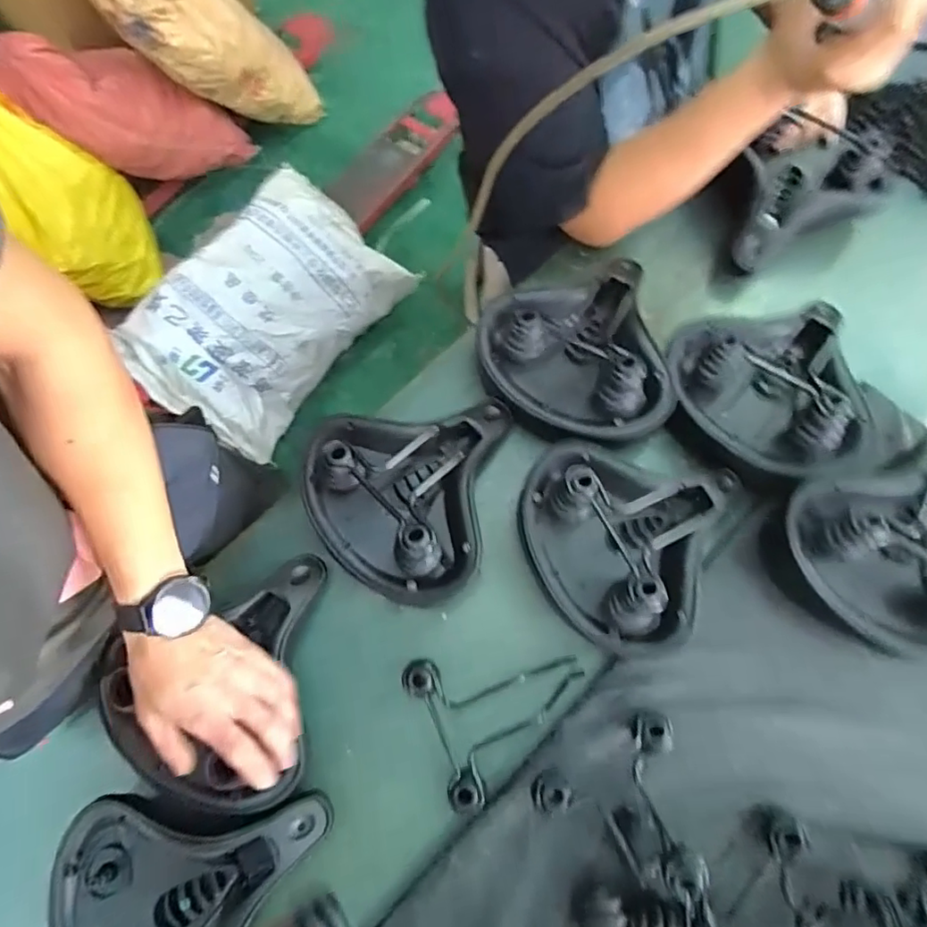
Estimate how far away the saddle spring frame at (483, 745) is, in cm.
61.8
